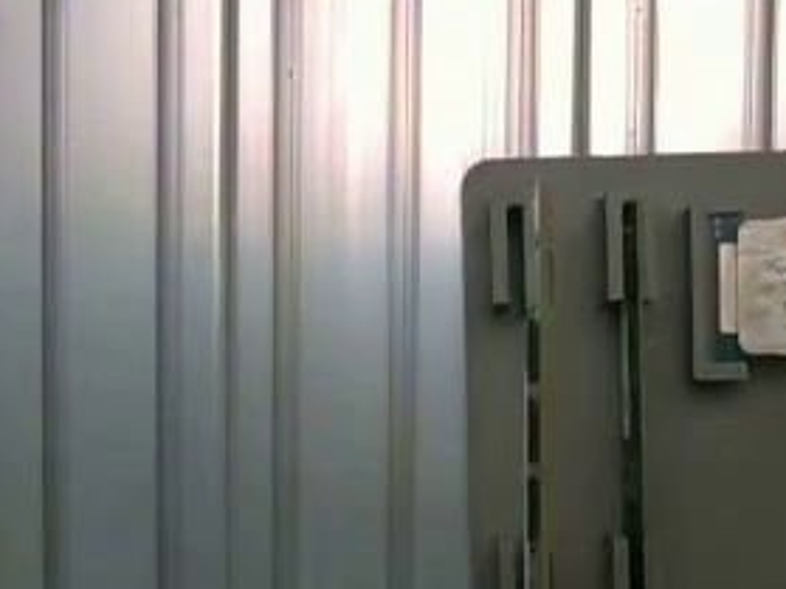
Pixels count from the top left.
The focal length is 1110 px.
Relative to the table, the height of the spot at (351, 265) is 0 mm.
